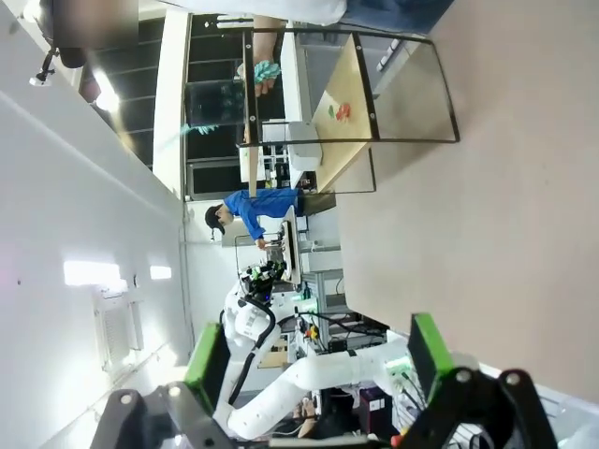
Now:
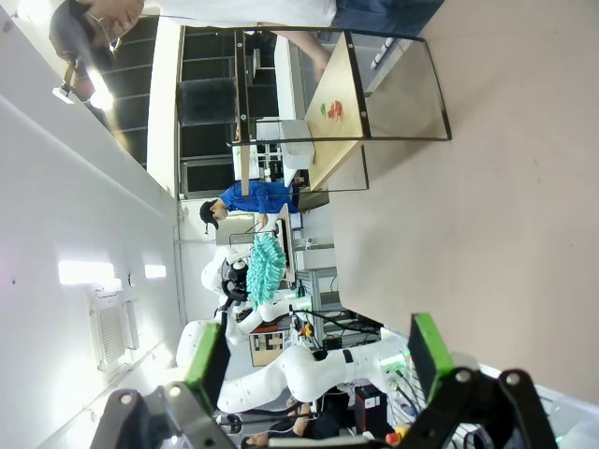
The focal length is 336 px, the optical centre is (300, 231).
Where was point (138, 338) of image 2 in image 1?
[143, 339]
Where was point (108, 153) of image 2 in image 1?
[114, 155]
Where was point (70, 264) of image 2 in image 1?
[75, 264]
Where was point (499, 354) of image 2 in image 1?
[506, 356]
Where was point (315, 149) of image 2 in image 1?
[323, 151]
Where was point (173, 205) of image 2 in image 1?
[179, 206]
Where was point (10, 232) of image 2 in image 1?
[16, 232]
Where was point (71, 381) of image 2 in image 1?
[75, 381]
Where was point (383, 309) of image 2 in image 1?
[389, 311]
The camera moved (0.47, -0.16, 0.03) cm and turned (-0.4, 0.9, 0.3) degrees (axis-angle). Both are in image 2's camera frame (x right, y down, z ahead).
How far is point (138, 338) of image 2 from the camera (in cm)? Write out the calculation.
Match in image 1: (143, 339)
Lens distortion: too large to triangulate
Depth ≈ 345.4 cm
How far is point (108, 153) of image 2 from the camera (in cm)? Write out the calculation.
Match in image 1: (114, 155)
Lens distortion: too large to triangulate
Depth ≈ 297.1 cm
